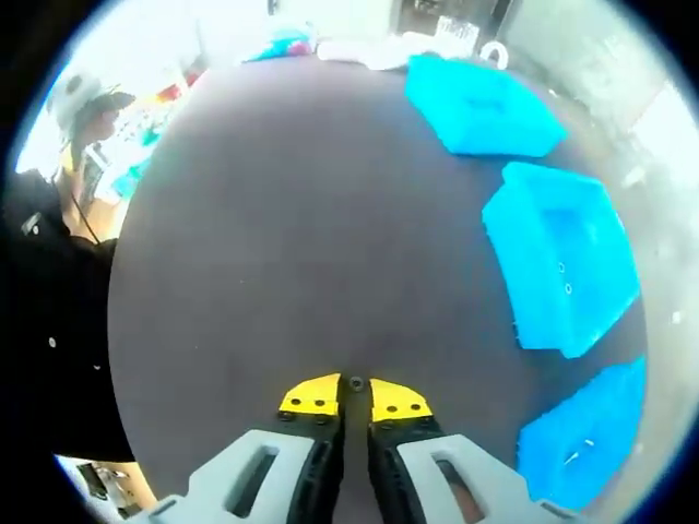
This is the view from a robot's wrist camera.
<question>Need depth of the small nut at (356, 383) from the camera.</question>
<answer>11.9 centimeters</answer>
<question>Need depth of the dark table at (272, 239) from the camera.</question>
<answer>14.2 centimeters</answer>
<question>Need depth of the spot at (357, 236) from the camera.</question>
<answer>14.6 centimeters</answer>
